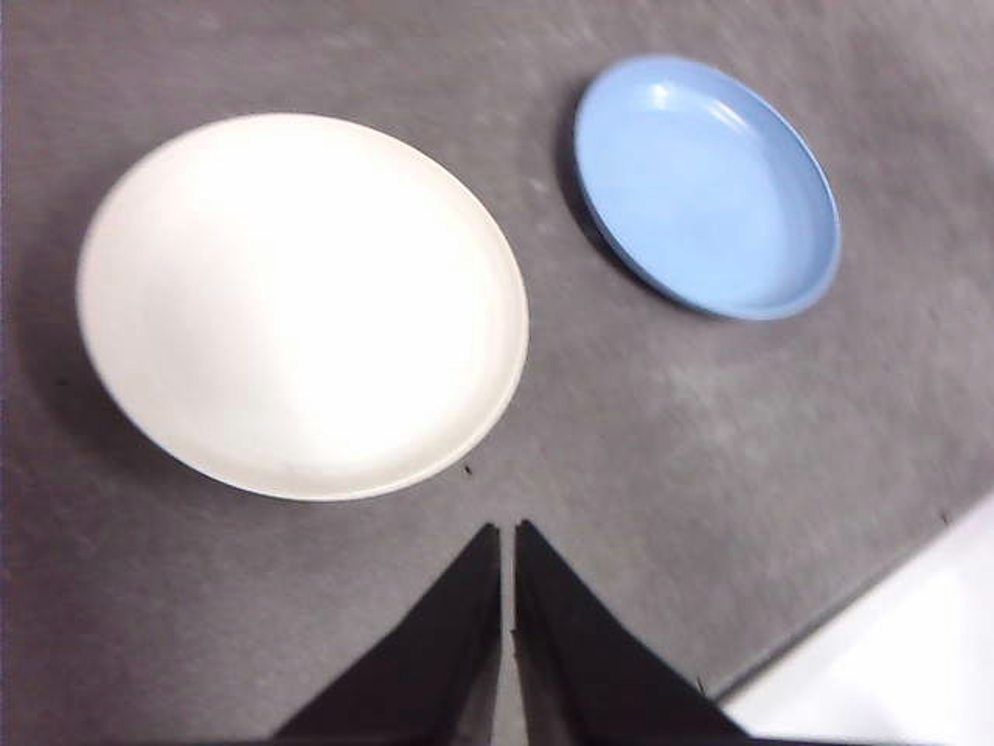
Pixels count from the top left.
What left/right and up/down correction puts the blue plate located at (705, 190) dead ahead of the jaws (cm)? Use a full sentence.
Lining up the fingers on the blue plate located at (705, 190) means moving them 13.5 centimetres to the right and 1.9 centimetres up.
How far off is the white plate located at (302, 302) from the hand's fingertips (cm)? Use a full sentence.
The distance separating the white plate located at (302, 302) from the fingertips is 25.5 centimetres.
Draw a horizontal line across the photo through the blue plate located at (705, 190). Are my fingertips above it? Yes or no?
No.
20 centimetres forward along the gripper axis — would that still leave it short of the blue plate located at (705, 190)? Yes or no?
yes
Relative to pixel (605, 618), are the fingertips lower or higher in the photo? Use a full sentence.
The fingertips are higher in the photo.
